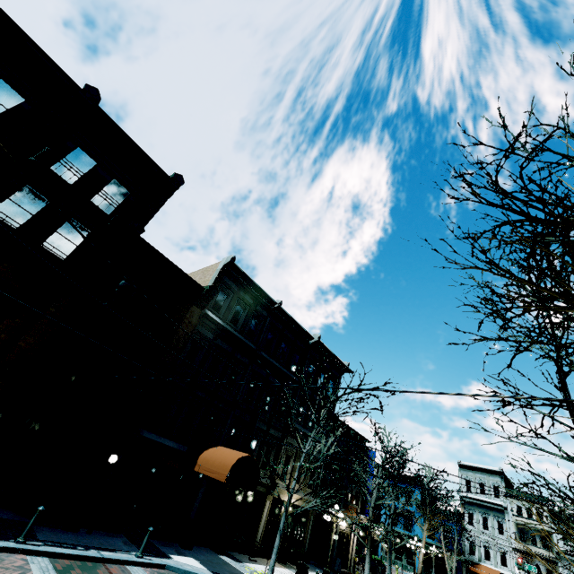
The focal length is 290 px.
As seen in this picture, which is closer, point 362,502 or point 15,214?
point 15,214

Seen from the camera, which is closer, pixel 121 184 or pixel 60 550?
pixel 60 550

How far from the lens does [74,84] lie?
12961 mm

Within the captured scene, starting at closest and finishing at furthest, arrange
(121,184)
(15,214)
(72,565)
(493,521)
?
(72,565) < (15,214) < (121,184) < (493,521)

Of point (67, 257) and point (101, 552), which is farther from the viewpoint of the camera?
point (67, 257)

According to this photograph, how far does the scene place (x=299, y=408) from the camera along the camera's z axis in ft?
71.1

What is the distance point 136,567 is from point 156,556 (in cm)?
140

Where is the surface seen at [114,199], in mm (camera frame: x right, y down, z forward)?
(-8478, -4294, 14094)

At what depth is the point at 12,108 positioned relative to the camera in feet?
38.3

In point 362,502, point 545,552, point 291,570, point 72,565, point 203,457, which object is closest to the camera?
point 72,565

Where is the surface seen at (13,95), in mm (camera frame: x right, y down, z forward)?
(-11270, -7876, 11805)

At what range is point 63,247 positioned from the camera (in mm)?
12180

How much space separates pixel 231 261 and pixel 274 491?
14.6 metres

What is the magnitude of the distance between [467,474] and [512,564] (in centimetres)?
920

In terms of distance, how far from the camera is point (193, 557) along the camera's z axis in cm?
1260

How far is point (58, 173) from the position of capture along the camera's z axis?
12.5m

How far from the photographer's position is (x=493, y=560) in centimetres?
3447

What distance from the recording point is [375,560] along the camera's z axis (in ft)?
83.0

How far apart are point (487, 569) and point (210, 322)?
147 feet

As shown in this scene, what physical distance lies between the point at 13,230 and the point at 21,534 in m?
9.80

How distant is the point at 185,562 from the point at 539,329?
15213mm

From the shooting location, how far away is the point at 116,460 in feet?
38.4

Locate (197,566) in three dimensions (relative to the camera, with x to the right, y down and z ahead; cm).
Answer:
(-365, 1142, 1173)
